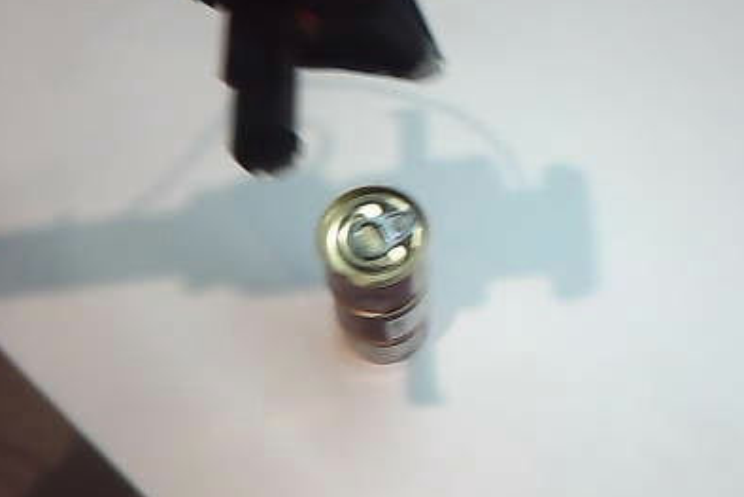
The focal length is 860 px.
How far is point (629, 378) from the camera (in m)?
0.495
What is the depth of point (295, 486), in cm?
47.6
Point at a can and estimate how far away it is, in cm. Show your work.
Position in the image: (374, 227)
Edge pixels: (327, 274), (425, 274)
Size in pixels = 425 - 327 = 98 px
Actual size: about 4.8 cm
Depth = focal length * actual size / size in pixels = 860 * 4.8 / 98 = 42.1 cm
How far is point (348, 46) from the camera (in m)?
0.286
